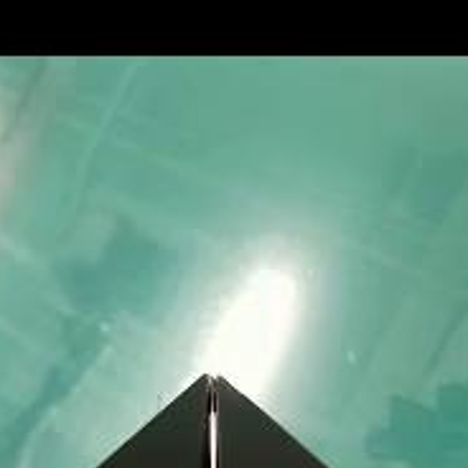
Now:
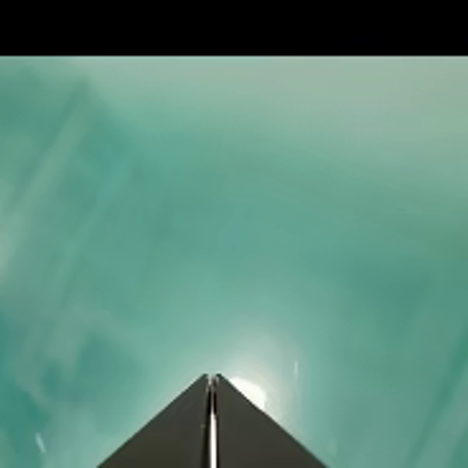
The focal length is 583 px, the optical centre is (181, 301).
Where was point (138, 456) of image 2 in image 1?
on the gripper
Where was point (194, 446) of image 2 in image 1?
on the gripper
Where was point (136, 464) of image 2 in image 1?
on the gripper
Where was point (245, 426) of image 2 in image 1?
on the gripper
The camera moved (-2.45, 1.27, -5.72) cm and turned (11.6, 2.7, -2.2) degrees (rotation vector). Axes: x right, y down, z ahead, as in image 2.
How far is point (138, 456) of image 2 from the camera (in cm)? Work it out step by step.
Match in image 1: it moves with the camera, so can't triangulate
Depth ≈ 11.4 cm
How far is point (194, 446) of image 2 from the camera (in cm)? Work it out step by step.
Match in image 1: it moves with the camera, so can't triangulate
Depth ≈ 12.0 cm
